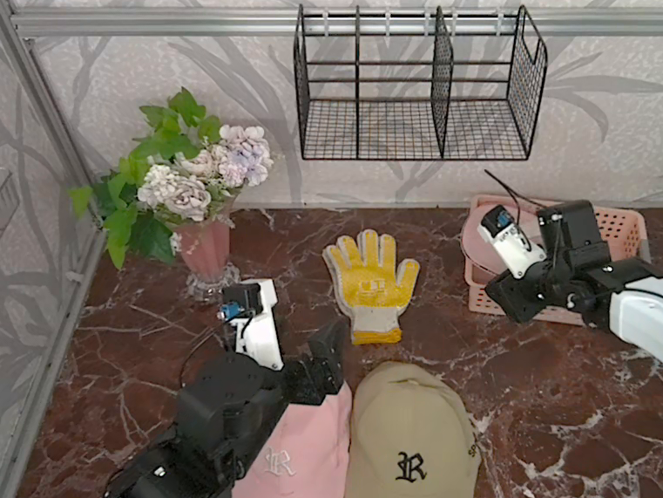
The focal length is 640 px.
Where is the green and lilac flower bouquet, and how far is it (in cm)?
(179, 183), 84.3 cm
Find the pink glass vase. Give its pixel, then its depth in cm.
(213, 276), 107.1 cm
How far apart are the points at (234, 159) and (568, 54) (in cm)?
56.2
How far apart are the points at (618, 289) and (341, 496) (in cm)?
47.1
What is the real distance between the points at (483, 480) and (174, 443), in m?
0.474
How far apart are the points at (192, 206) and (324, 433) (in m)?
0.348
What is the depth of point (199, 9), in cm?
96.1
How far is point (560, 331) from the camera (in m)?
1.056
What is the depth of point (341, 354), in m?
0.691
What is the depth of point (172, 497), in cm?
53.8
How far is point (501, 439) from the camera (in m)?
0.933
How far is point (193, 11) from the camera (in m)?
0.959
